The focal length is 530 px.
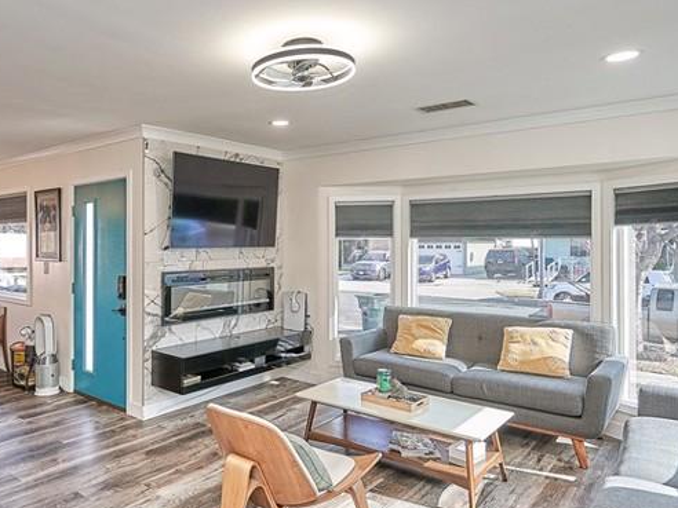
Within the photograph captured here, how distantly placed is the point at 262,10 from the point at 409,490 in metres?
2.84

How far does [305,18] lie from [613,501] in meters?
2.45

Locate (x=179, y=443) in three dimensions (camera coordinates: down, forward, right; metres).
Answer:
(1.46, 3.82, -1.24)

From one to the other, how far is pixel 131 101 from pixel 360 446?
2.88 metres

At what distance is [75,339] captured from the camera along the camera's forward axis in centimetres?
487

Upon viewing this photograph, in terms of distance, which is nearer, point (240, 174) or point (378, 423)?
point (378, 423)

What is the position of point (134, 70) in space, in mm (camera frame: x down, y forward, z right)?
(-1084, 2967, -1231)

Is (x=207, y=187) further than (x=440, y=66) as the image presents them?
Yes

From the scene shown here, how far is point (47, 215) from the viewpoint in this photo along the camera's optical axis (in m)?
5.11

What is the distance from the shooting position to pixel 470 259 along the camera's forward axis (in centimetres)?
564

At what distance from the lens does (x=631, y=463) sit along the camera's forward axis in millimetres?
2884

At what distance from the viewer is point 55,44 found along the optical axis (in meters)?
2.49

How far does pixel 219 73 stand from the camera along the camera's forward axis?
314cm

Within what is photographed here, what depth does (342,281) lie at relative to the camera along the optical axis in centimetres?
599

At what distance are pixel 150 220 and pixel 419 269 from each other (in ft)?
9.45

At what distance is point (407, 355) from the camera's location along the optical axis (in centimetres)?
507

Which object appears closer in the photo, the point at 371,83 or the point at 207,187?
the point at 371,83

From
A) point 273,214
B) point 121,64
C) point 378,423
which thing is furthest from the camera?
point 273,214

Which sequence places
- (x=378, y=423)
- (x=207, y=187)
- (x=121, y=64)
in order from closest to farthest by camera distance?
(x=121, y=64) < (x=378, y=423) < (x=207, y=187)

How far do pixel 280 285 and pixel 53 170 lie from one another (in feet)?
9.20

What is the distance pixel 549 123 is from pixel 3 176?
5740 millimetres

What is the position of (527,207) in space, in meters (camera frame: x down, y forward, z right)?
(-0.41, 5.36, 1.60)

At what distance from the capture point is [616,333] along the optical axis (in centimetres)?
491
